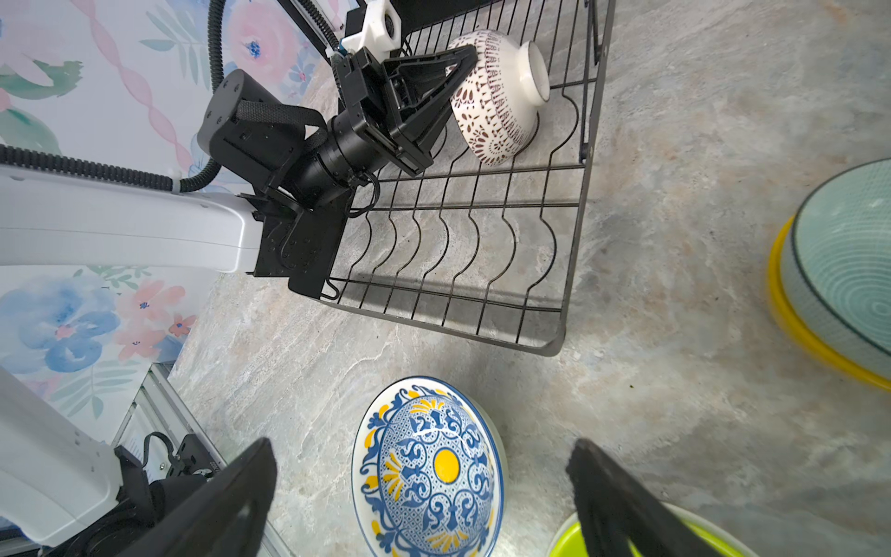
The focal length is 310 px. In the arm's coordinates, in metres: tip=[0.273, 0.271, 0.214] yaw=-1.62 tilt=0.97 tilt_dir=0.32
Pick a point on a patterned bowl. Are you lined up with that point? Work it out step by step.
Patterned bowl: at (428, 478)
Spot straight below the gripper: (541, 437)
Offset right in the picture ≈ -0.090 m
Offset up in the picture ≈ -0.030 m
Picture right, in the arm's axes = (cos(yaw), sin(yaw)) = (cos(-1.62), sin(-1.62)) = (-0.049, -0.999)
Picture up, in the arm's axes = (-sin(yaw), cos(yaw)) = (0.999, -0.049)
Move = offset right * picture right + offset up * picture up = -0.090 * (-0.049, -0.999) + (-0.030) * (0.999, -0.049) = (-0.026, 0.091) m
Target = tip + move = (0.273, 0.271) + (-0.026, 0.091) = (0.247, 0.362) m
Distance to move = sqrt((-0.026)^2 + 0.091^2) = 0.095 m
Lined up (within 0.02 m)? 0.095 >= 0.02, so no
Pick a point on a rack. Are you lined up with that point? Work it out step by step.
Rack: at (456, 260)
Spot straight below the gripper: (541, 437)
Offset right in the picture ≈ -0.066 m
Offset up in the picture ≈ 0.162 m
Picture right, in the arm's axes = (cos(yaw), sin(yaw)) = (cos(-1.62), sin(-1.62)) = (-0.049, -0.999)
Picture up, in the arm's axes = (-sin(yaw), cos(yaw)) = (0.999, -0.049)
Move = offset right * picture right + offset up * picture up = -0.066 * (-0.049, -0.999) + 0.162 * (0.999, -0.049) = (0.165, 0.058) m
Target = tip + move = (0.273, 0.271) + (0.165, 0.058) = (0.438, 0.329) m
Distance to move = sqrt(0.165^2 + 0.058^2) = 0.175 m
Lined up (within 0.02 m)? 0.175 >= 0.02, so no
